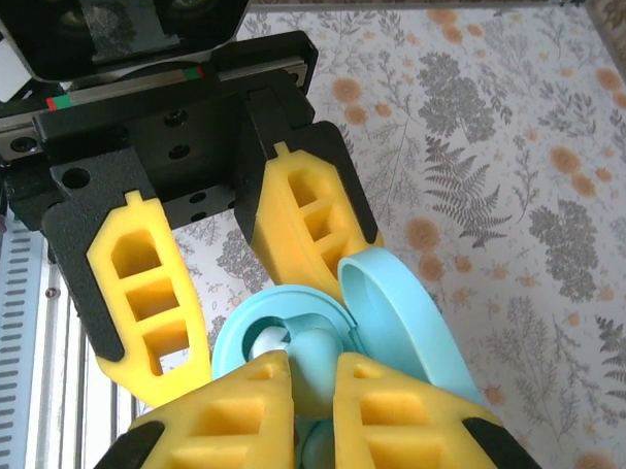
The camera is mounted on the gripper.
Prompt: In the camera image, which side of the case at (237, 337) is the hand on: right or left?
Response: Right.

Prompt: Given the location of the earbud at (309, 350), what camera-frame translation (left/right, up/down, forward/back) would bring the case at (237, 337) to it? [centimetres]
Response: Right 2 cm, down 0 cm, back 1 cm.

